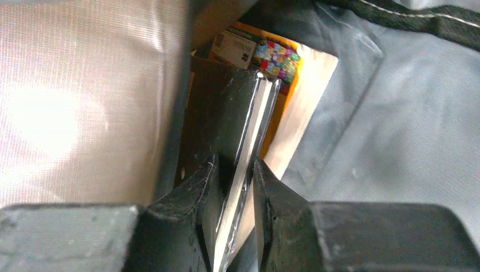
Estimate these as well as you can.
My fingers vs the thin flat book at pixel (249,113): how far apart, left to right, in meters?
Right by 0.007 m.
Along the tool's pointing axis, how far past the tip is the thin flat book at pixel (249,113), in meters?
0.006 m.
